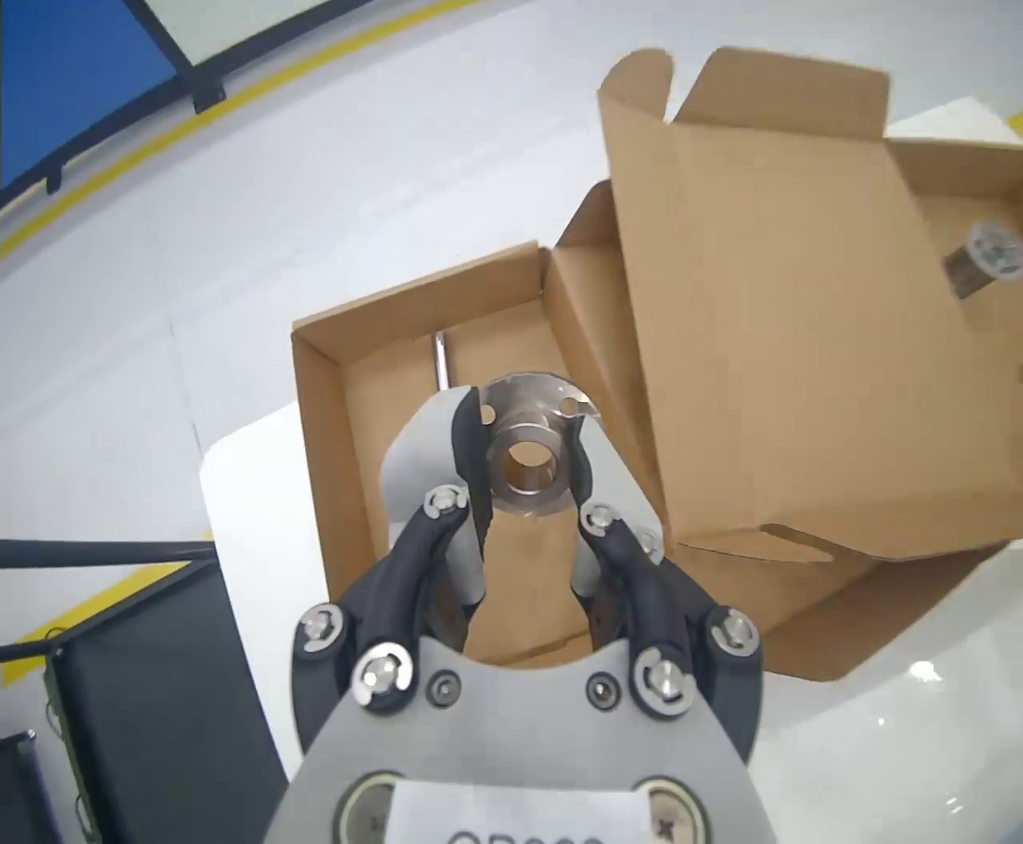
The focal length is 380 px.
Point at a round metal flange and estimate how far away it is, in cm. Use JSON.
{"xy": [531, 405], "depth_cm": 12.5}
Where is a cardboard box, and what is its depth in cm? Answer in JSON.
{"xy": [776, 356], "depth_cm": 23.9}
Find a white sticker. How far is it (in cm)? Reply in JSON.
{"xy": [427, 813], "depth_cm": 5.0}
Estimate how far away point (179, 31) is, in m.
1.112
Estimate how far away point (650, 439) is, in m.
0.254
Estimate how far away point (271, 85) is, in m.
1.297
